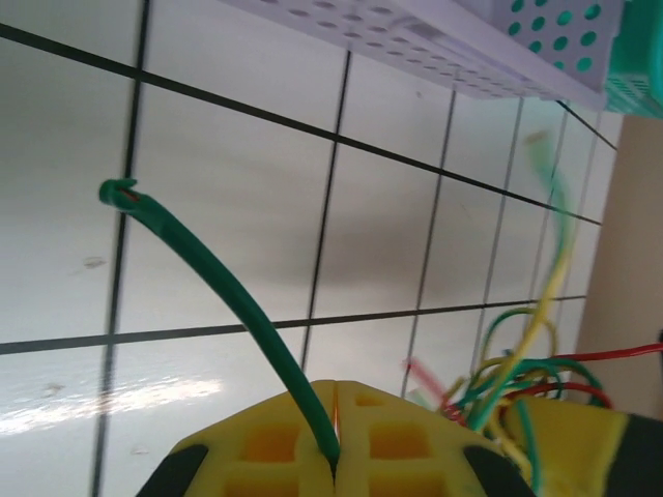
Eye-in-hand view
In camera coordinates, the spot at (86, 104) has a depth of 139 mm.
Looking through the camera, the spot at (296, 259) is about 211 mm away.
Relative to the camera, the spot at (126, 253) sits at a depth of 156 mm.
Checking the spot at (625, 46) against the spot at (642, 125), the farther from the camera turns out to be the spot at (642, 125).
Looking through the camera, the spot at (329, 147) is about 214 mm away.
